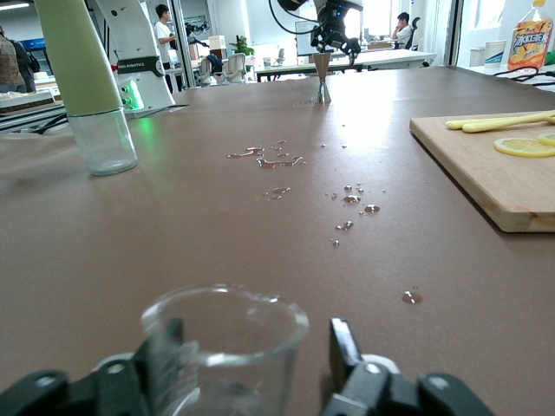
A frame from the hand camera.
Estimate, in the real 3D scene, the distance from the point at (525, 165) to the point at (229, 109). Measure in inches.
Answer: Roughly 29.0 in in a straight line.
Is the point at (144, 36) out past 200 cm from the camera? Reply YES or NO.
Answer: NO.
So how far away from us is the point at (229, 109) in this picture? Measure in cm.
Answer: Maybe 90.3 cm.
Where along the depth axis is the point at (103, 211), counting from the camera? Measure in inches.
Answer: I'd say 13.8 in.
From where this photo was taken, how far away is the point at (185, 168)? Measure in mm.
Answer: Looks like 462 mm.
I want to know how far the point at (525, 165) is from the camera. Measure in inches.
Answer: The depth is 12.0 in.
